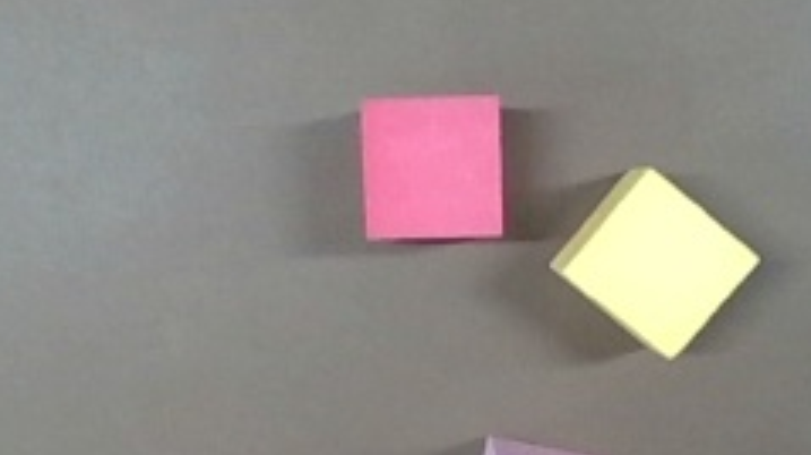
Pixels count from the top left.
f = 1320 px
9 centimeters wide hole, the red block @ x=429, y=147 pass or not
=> Yes.
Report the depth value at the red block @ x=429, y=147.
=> Maybe 0.565 meters.
